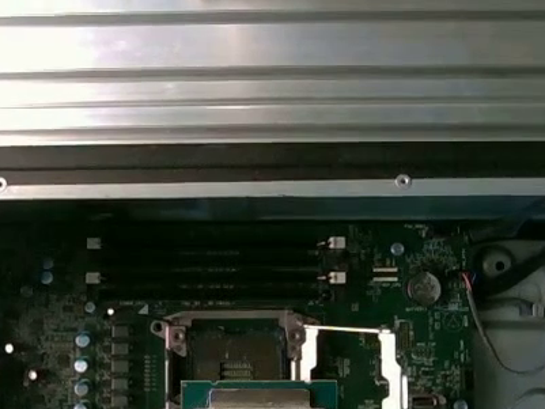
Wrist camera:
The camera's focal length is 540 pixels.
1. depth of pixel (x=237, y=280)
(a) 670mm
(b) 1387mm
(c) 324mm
c
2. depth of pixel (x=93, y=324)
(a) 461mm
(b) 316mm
b
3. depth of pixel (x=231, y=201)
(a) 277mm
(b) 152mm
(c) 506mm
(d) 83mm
a
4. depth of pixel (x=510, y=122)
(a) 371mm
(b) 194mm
a
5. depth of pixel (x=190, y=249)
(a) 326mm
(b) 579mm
a
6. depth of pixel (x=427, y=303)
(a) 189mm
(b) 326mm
b
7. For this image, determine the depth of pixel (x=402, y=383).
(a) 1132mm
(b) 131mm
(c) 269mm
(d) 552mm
c
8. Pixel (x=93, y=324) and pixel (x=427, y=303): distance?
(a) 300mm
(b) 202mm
b
